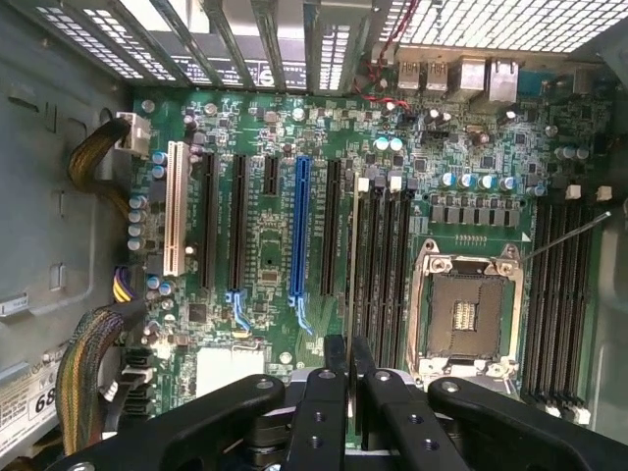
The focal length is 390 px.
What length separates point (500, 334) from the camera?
26.3 centimetres

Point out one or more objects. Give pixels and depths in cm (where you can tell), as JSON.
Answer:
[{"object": "bundled cables", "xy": [83, 363]}, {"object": "white label", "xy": [39, 397], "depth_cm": 19.2}]

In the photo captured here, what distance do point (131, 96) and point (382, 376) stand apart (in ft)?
0.783

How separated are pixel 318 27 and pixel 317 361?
0.199 meters

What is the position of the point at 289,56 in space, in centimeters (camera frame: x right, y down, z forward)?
(-1.2, -9.9, 20.7)

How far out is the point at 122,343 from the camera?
0.770ft

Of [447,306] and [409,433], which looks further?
[447,306]

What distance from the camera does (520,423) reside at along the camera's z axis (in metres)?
0.085

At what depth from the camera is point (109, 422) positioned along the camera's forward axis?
0.713ft

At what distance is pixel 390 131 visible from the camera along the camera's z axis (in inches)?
10.04

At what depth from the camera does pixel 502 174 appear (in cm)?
25.7

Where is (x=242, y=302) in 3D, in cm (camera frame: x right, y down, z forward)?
(-4.7, 4.2, 25.8)

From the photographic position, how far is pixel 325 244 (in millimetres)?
250

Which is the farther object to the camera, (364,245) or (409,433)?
(364,245)

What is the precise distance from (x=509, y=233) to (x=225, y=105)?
208 mm

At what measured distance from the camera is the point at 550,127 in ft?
0.836

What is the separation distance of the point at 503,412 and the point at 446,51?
20.1 cm
